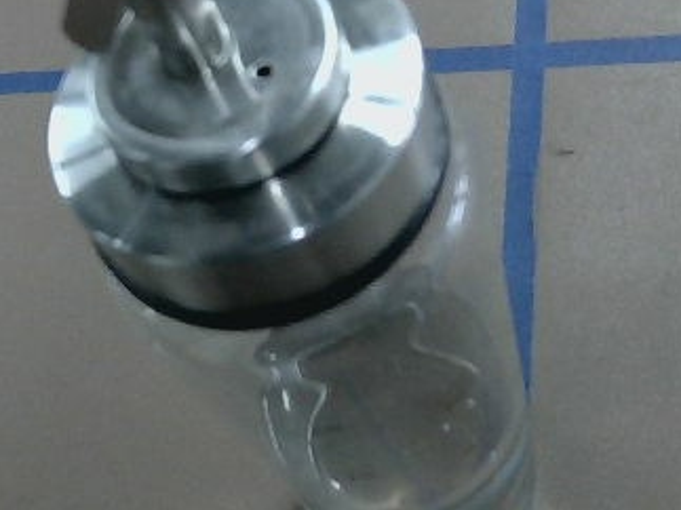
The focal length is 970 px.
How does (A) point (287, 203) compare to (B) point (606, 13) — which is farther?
(B) point (606, 13)

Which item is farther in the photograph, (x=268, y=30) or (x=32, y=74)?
(x=32, y=74)

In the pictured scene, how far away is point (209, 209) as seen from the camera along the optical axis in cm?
12.0

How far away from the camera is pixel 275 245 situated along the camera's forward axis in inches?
4.69

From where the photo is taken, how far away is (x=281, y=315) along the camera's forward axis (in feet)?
0.421

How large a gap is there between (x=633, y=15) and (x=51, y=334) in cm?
21.4

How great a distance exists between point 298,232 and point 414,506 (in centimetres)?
9.7

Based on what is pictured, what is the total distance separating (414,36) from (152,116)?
0.115 ft

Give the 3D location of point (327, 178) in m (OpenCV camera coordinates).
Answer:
(-0.002, -0.009, 0.120)

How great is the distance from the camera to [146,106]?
0.392 feet

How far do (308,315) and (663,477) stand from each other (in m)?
0.158

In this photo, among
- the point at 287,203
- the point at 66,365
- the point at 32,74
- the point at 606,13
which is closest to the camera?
the point at 287,203

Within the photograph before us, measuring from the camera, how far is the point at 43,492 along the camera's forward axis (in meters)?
0.285

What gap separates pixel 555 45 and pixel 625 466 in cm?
13.9

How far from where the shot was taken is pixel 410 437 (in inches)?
6.87

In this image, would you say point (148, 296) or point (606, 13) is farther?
point (606, 13)

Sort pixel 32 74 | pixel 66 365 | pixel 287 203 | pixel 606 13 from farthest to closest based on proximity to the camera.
1. pixel 32 74
2. pixel 606 13
3. pixel 66 365
4. pixel 287 203

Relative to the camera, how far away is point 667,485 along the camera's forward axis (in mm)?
251

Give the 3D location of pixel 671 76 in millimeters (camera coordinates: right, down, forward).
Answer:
(101, -55, 307)

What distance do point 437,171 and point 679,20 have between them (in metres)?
0.218

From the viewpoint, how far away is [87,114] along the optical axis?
0.418ft

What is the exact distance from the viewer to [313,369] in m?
0.148

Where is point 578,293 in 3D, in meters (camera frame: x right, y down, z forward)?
(0.067, 0.011, 0.280)
